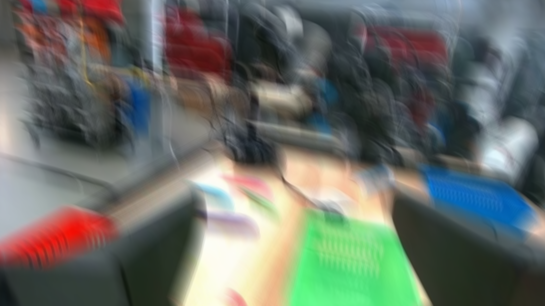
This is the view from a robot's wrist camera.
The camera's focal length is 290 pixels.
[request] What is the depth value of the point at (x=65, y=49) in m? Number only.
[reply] 2.52
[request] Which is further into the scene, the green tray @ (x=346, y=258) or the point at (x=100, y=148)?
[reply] point at (x=100, y=148)
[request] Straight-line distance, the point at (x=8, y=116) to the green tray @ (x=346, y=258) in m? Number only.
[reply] 4.51
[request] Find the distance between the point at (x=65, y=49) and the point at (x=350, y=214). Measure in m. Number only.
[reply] 3.01
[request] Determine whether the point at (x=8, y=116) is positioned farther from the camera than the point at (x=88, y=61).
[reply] yes
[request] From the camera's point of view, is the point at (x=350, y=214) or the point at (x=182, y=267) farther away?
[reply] point at (x=350, y=214)
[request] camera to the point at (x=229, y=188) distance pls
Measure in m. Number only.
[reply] 0.54
